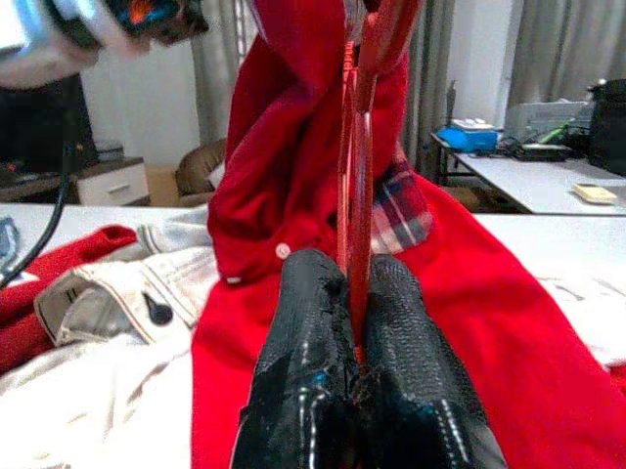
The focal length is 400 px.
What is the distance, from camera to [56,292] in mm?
308

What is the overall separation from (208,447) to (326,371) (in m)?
0.157

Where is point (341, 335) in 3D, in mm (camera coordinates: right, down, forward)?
(5, 17, 64)

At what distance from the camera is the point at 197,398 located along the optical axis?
0.210 metres

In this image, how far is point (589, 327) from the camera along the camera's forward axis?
0.298m

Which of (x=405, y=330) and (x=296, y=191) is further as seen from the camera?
(x=296, y=191)

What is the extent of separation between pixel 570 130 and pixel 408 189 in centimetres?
129.0

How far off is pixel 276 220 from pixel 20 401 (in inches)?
7.73

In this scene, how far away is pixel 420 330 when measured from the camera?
0.212ft

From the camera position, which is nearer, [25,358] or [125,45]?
[125,45]

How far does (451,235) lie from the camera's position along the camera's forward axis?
290mm

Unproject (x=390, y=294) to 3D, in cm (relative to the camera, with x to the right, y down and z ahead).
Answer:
(1.4, 1.2, 7.2)

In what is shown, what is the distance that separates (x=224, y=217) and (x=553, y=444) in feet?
0.763

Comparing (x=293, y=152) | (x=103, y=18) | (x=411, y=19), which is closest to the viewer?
(x=411, y=19)

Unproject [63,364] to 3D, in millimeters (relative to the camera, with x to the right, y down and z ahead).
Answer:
(-170, 91, 269)

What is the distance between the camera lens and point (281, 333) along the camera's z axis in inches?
2.52

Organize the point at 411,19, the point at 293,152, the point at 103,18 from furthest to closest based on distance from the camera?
the point at 293,152, the point at 103,18, the point at 411,19

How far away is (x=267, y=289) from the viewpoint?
0.275 m

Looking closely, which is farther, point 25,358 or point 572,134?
point 572,134

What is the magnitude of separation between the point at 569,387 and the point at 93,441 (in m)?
0.247

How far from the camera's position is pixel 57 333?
0.309m

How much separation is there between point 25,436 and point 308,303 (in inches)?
9.50

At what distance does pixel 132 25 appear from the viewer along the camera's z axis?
8.09 inches
